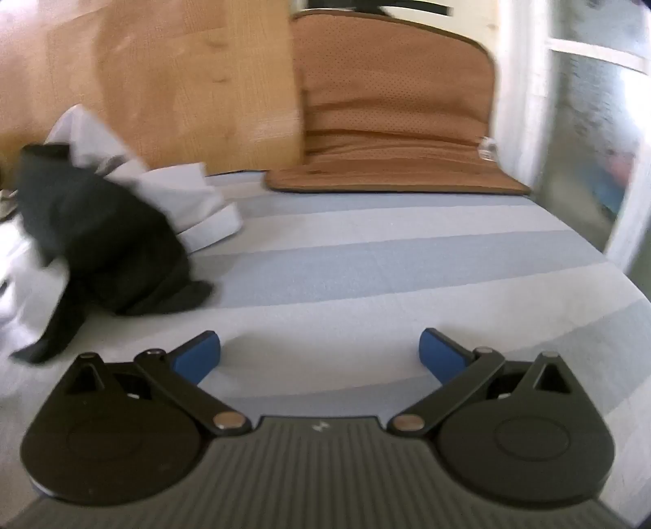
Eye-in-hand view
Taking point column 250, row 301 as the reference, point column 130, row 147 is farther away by 20.0 cm.
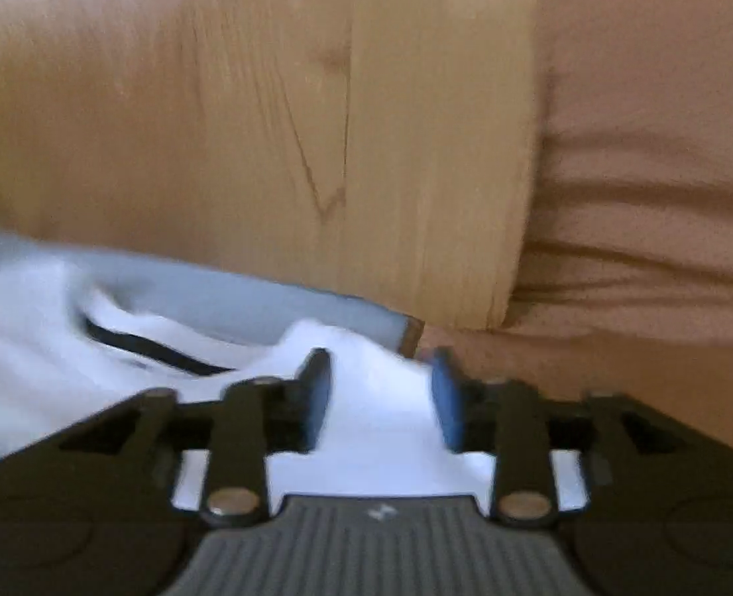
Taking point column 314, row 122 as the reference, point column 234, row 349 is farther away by 5.0 cm.
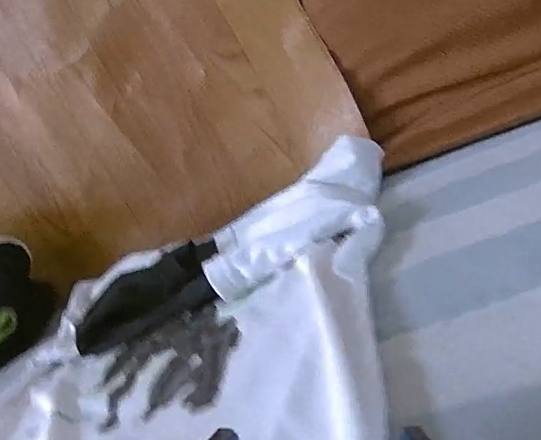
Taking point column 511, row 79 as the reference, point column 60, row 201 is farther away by 24.1 cm.
